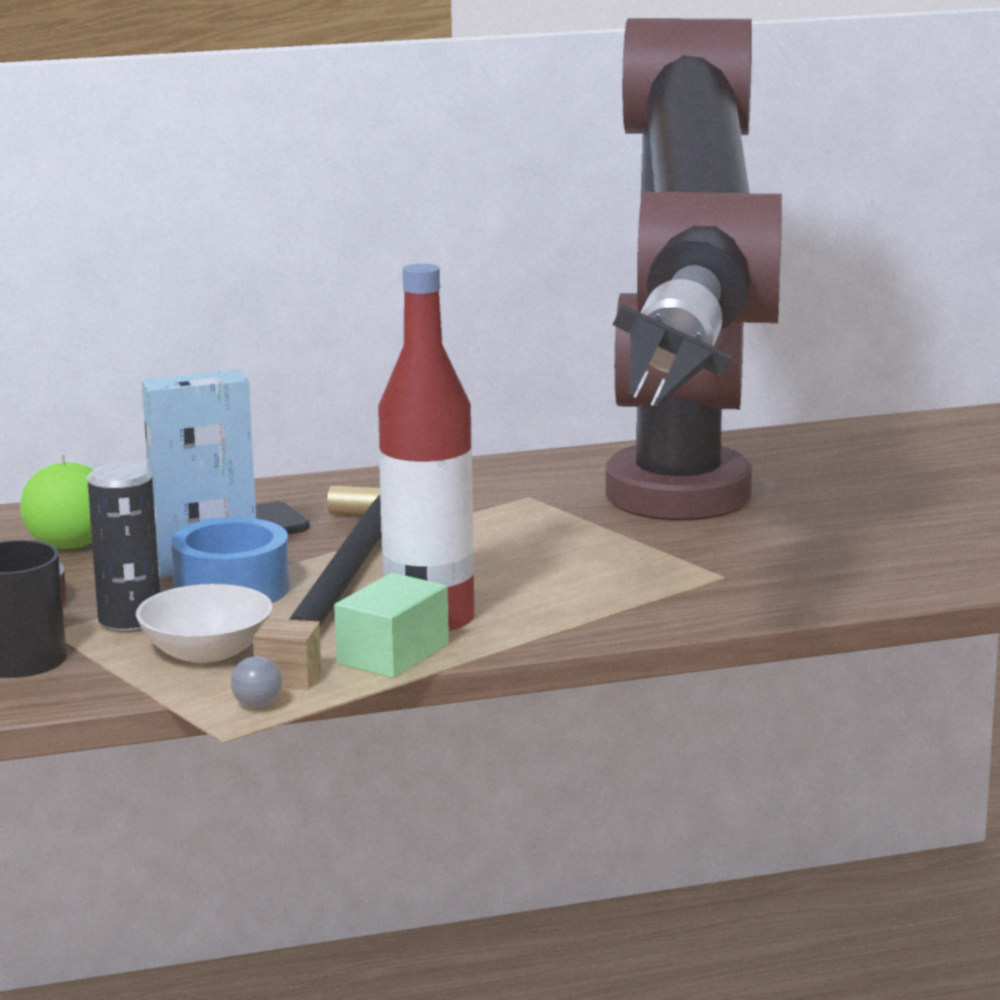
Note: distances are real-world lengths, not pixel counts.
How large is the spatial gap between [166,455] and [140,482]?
127 mm

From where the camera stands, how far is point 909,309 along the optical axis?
103.54 inches

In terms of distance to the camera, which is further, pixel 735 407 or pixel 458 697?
pixel 735 407

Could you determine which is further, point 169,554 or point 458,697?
point 169,554

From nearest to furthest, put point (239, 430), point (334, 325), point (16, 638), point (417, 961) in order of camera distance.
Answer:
point (16, 638)
point (239, 430)
point (334, 325)
point (417, 961)

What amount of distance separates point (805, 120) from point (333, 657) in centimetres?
93.8

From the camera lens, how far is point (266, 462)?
2482mm

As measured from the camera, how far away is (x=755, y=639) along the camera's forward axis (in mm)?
1946

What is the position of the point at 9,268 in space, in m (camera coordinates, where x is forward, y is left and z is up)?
(2.342, 0.488, 0.230)

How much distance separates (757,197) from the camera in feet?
6.355

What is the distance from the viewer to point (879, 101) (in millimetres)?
2538

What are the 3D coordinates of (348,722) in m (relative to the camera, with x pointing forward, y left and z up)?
(2.608, 0.168, -0.246)

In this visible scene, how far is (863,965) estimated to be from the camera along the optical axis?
8.619 feet

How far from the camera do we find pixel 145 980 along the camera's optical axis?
261.6cm

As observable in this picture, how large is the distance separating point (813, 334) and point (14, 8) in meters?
3.606

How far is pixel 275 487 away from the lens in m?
2.300

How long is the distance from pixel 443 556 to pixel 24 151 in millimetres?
687
